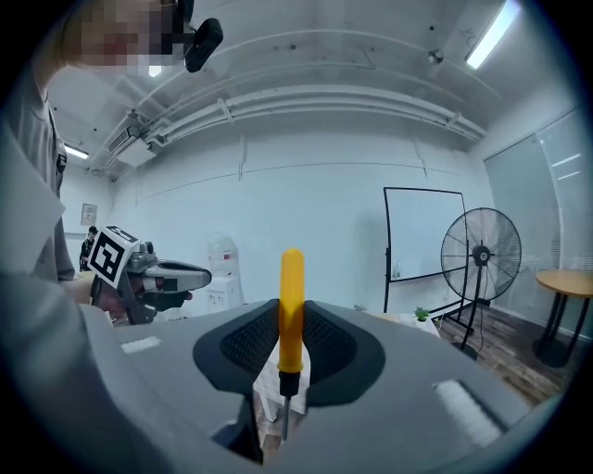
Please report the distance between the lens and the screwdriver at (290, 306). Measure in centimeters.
10.0 centimeters
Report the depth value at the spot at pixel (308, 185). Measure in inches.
54.9 inches
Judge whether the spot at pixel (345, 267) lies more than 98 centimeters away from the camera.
yes
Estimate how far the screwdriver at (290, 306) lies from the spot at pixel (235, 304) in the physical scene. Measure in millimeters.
1480 millimeters
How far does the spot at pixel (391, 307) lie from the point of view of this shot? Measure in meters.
1.246 meters
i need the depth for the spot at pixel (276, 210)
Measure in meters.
1.411 meters
